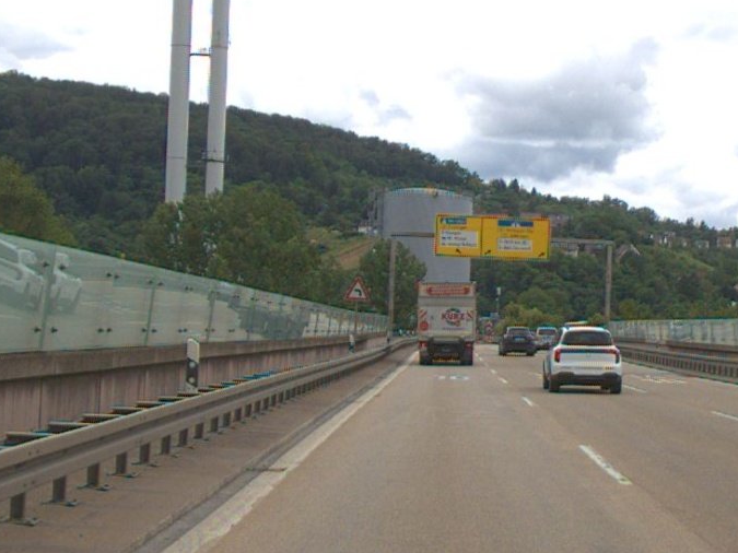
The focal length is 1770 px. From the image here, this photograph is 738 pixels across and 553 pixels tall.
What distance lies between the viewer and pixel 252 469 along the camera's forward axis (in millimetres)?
18923

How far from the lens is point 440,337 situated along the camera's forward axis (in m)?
76.0

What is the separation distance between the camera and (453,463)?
2076cm

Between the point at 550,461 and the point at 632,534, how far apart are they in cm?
784

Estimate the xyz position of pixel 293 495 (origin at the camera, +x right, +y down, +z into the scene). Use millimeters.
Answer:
(-708, 1958, 16627)

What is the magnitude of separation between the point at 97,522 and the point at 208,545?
3.31 ft

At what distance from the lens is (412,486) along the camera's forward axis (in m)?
17.5

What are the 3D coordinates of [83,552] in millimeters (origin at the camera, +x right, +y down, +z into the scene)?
(-1853, 1713, 11611)

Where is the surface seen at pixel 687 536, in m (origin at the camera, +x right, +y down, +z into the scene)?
(2.45, 1.91, 13.43)

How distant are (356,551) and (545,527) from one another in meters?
2.24

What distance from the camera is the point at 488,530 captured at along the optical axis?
13.8m

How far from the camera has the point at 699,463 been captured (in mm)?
20973

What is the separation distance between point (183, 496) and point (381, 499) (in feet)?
6.03

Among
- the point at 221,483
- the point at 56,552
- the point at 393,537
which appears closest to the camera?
the point at 56,552

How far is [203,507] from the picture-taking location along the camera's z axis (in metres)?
15.3

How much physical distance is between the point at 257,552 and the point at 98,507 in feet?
8.25

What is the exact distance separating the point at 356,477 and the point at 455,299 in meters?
57.7

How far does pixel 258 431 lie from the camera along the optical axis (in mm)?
25515

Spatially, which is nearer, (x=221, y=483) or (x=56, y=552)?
(x=56, y=552)

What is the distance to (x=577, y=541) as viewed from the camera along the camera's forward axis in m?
13.1

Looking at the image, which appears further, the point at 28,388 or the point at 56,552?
the point at 28,388

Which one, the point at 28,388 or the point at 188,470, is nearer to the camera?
the point at 28,388

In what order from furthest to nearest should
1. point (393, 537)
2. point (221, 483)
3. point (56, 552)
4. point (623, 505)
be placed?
point (221, 483)
point (623, 505)
point (393, 537)
point (56, 552)
